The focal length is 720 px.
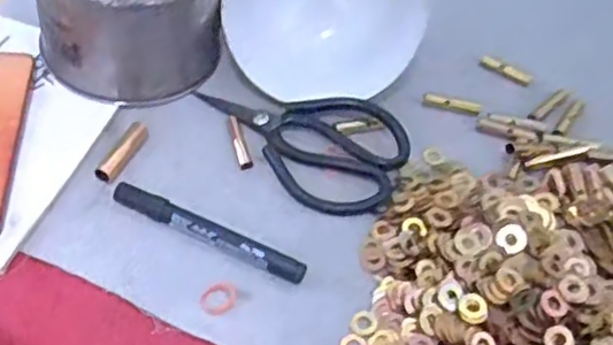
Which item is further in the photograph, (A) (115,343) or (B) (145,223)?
(B) (145,223)

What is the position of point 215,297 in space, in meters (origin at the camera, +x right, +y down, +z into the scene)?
(-0.057, 0.077, 0.446)

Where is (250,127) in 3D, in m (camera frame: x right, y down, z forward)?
(-0.042, -0.033, 0.527)

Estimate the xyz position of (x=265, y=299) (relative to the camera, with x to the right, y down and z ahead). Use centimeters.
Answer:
(-2.6, 8.0, 45.3)

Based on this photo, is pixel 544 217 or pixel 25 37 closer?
pixel 544 217

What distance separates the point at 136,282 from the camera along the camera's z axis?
1.443 ft

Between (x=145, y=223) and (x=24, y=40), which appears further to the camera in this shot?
(x=24, y=40)

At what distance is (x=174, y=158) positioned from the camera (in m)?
0.505

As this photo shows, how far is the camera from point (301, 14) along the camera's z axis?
1.791 feet

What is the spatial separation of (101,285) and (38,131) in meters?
0.131

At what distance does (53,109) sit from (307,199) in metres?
0.193

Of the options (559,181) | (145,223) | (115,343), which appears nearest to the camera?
(115,343)

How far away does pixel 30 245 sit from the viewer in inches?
17.50

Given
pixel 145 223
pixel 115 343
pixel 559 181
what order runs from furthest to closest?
pixel 559 181 > pixel 145 223 > pixel 115 343

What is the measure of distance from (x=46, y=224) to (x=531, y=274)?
0.306 meters

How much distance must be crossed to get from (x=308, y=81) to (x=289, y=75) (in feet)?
0.051

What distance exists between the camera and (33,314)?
0.423m

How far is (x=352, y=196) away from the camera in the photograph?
50.1 centimetres

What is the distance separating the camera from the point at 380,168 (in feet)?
1.666

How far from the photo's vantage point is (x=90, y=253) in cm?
44.7

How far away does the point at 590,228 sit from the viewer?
0.487m

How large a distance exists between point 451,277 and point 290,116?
16.5cm

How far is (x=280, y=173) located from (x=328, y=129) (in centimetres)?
5.0
